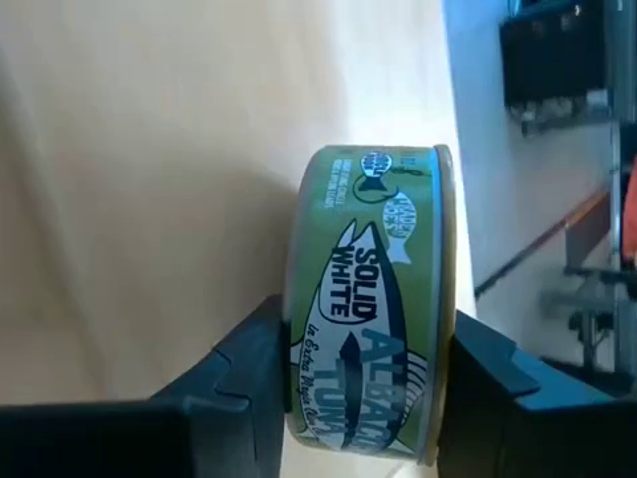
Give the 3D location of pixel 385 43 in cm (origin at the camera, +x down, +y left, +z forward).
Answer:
(-8.2, -2.8, 17.9)

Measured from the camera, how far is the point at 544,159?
284.0cm

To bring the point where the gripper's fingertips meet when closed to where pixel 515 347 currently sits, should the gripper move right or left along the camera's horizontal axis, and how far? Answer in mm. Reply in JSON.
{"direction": "right", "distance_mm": 25}

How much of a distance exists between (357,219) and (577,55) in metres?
2.622

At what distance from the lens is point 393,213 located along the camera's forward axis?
0.085m

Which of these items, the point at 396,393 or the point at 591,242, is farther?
the point at 591,242

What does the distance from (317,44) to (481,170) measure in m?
2.235

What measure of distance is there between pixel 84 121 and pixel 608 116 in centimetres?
279.4

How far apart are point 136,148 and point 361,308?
72mm

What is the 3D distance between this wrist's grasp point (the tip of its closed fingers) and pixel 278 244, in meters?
0.046

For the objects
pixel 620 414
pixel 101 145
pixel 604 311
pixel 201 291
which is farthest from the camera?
pixel 604 311

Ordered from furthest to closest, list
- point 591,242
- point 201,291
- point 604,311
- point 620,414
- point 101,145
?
point 591,242, point 604,311, point 201,291, point 101,145, point 620,414

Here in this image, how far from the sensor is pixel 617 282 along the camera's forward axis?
3095 mm

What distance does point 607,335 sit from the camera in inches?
114.17

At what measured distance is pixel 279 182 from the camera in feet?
0.472

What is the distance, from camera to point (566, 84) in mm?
2234

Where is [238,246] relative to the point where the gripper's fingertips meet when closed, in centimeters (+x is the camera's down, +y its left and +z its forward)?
(-1.6, 3.5, 2.4)

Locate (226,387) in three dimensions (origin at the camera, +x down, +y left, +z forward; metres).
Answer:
(0.021, 0.013, 0.062)

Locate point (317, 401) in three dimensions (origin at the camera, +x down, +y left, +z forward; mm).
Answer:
(32, 0, 84)

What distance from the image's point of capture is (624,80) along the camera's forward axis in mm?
2157

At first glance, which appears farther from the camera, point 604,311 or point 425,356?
point 604,311

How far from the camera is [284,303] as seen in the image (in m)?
0.086

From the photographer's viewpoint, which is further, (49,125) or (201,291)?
(201,291)

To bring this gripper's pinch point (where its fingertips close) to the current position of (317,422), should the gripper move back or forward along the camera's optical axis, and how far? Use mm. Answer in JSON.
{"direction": "back", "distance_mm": 22}

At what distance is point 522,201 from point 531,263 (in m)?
0.441

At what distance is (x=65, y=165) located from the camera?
0.323 feet

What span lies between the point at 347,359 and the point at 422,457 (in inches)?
1.14
